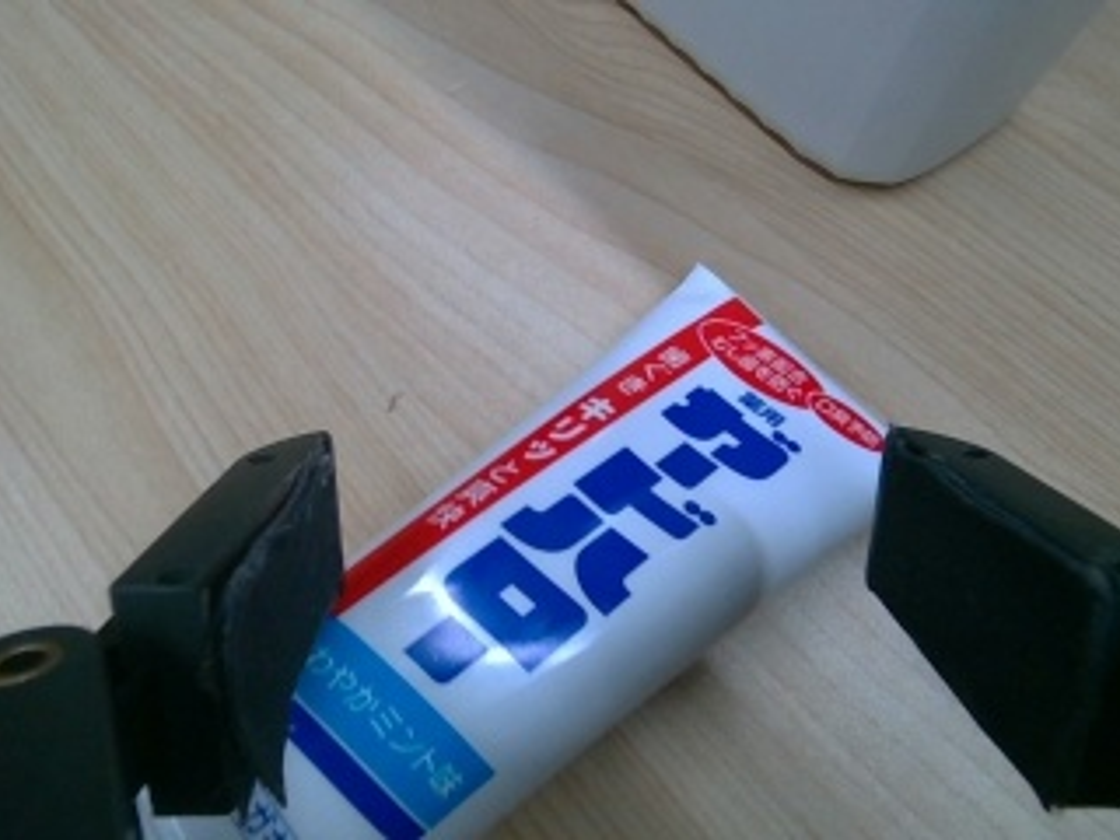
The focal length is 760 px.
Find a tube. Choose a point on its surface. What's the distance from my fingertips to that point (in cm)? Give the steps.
Where the fingertips would meet: at (601, 464), depth ≈ 11.2 cm
Tube: at (589, 565), depth ≈ 10.9 cm
Forward = object depth - fingertip depth = 10.9 - 11.2 = -0.3 cm
Right of the fingertips ≈ -0.2 cm
Down from the fingertips ≈ 1.4 cm
Distance = sqrt(forward^2 + right^2 + down^2) = sqrt((-0.3)^2 + (-0.2)^2 + 1.4^2) = 1.4 cm
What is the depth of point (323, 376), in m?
0.153
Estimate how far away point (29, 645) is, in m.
0.060
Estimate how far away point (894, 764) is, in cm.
12.7
